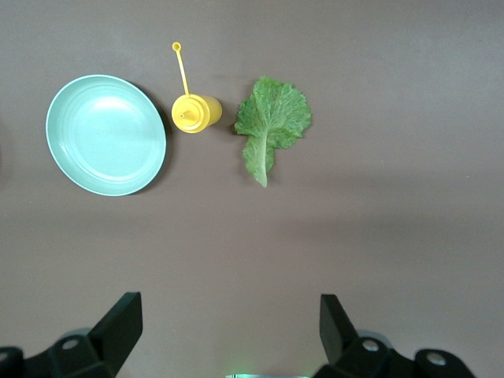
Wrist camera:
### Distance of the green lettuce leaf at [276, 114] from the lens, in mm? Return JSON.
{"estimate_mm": 494}

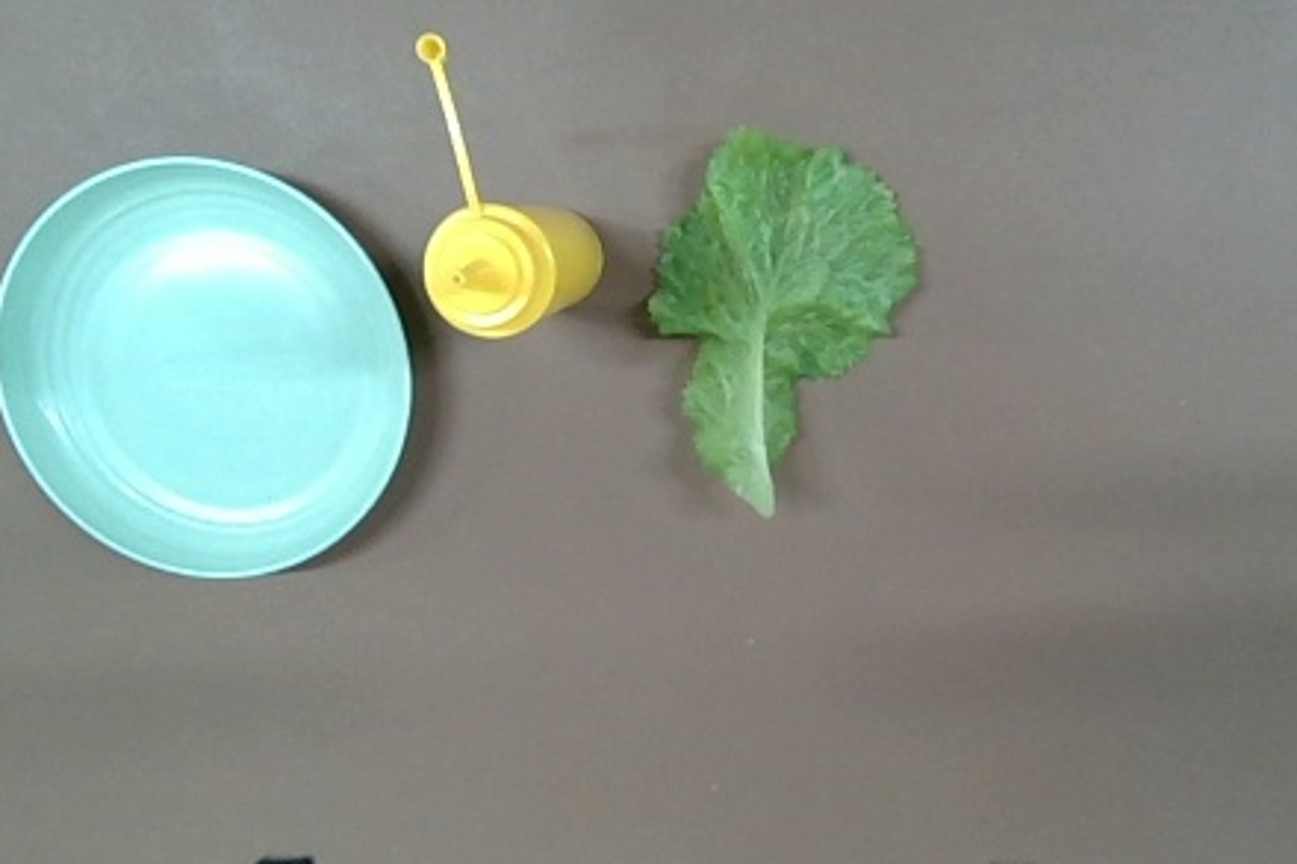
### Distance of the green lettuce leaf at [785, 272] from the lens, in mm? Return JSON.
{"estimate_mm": 526}

